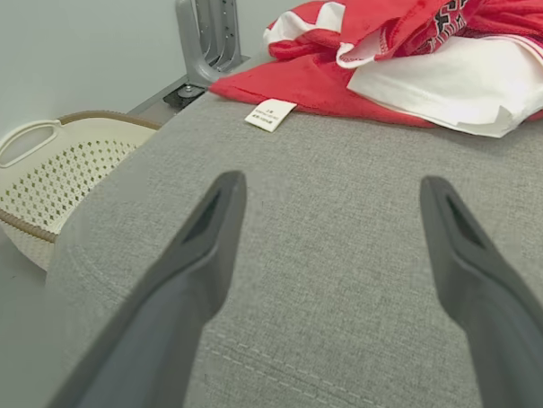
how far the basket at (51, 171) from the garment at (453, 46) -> 632 millimetres
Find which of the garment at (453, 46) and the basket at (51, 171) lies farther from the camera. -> The basket
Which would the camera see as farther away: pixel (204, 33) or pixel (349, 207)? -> Pixel (204, 33)
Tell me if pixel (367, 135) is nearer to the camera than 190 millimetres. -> No
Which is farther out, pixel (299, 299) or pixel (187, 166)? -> Pixel (187, 166)
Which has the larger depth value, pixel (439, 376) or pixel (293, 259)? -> Pixel (293, 259)
